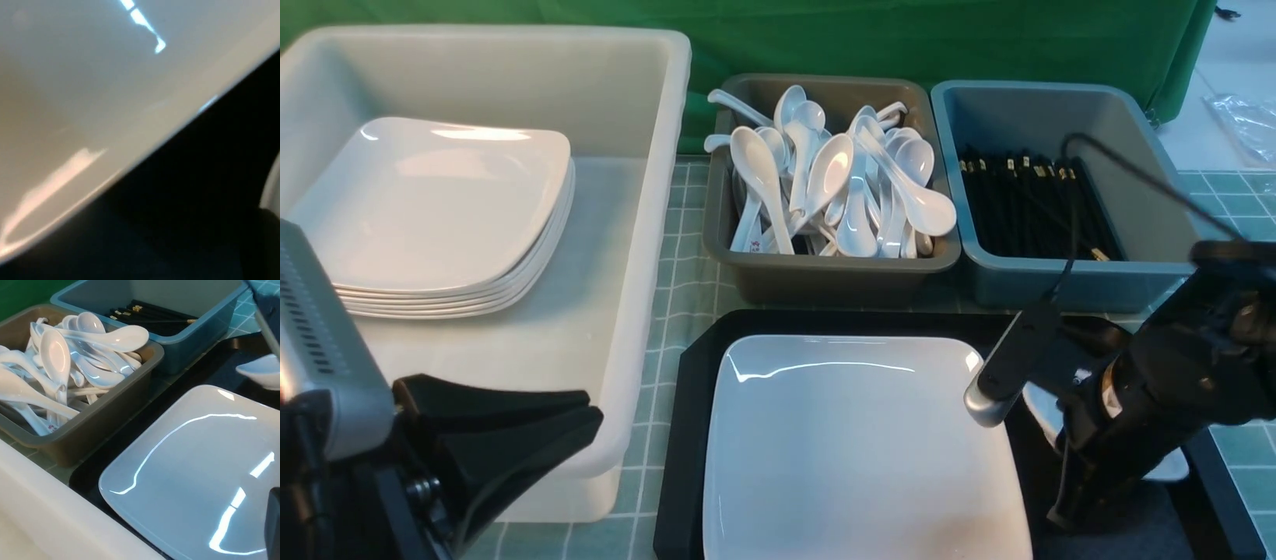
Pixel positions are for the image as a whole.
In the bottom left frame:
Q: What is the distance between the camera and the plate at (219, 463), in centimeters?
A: About 42.9 centimeters.
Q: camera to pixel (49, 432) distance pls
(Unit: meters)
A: About 0.424 meters.
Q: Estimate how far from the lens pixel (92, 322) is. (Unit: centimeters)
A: About 53.2 centimeters.
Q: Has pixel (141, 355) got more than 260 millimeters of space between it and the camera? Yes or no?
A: Yes.
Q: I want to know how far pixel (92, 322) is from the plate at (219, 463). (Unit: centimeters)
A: About 28.1 centimeters.
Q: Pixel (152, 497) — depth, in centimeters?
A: About 40.9 centimeters.
